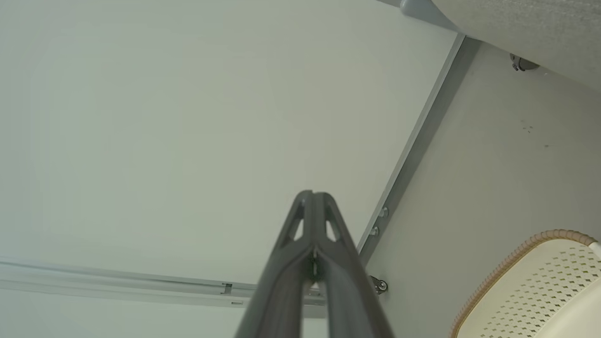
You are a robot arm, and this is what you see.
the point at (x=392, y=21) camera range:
0.69 m.
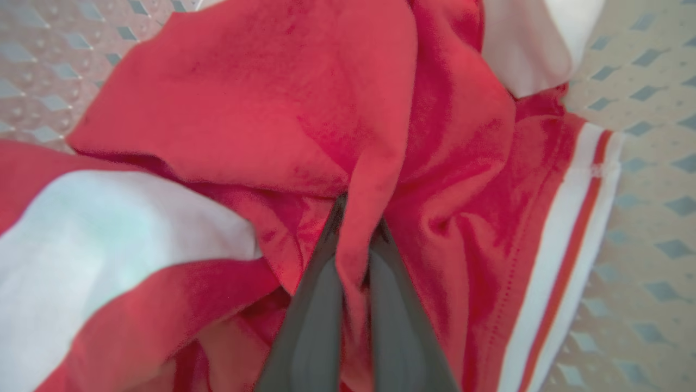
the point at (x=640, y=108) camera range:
0.10 m.
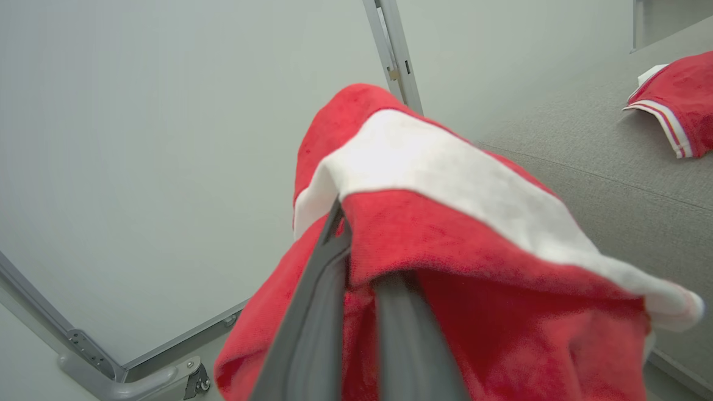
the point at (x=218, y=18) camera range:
0.59 m.
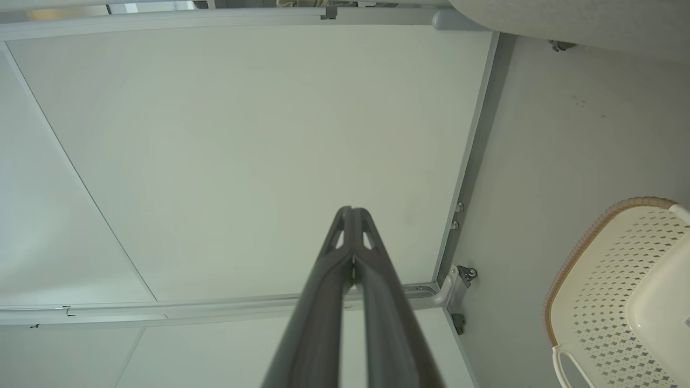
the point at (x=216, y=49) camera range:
0.62 m.
